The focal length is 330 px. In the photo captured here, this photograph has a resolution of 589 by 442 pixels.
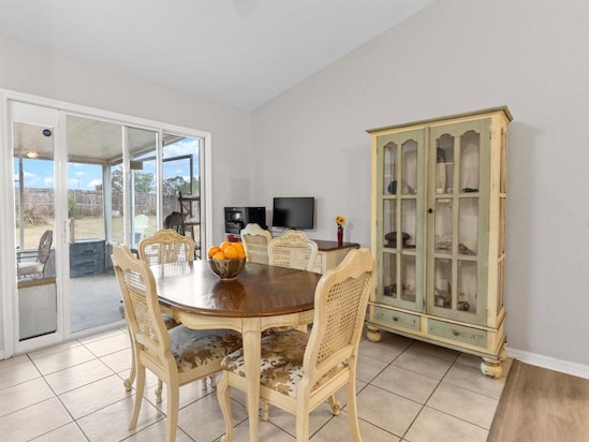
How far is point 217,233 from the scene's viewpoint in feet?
13.3

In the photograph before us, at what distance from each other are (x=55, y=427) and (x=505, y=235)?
332cm

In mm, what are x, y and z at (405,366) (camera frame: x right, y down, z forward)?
(843, 1113, 2524)

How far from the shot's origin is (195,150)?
13.0 ft

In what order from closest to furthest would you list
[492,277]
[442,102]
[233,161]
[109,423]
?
[109,423]
[492,277]
[442,102]
[233,161]

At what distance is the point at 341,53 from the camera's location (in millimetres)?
3480

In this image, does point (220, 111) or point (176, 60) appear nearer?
point (176, 60)

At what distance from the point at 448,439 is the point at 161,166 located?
3398 mm

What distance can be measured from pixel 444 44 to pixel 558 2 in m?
0.76

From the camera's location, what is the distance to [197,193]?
3.99 meters

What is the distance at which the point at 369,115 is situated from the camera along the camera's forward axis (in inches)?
133

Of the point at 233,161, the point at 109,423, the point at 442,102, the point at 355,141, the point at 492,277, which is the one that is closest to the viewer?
the point at 109,423

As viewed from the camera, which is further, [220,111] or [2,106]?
[220,111]

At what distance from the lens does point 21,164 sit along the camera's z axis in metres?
2.62

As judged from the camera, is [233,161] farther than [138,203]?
Yes

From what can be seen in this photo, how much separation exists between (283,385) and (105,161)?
2817 millimetres

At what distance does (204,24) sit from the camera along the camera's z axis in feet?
8.92

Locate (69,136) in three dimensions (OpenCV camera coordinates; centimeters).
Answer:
(-203, -76, 287)

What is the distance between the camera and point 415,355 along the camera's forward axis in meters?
2.71

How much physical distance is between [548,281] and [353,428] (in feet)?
6.42

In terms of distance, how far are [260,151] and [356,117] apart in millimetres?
1450

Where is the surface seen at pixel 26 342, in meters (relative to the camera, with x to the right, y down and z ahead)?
(-2.23, 1.01, 2.63)

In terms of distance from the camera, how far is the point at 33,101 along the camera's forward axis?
102 inches
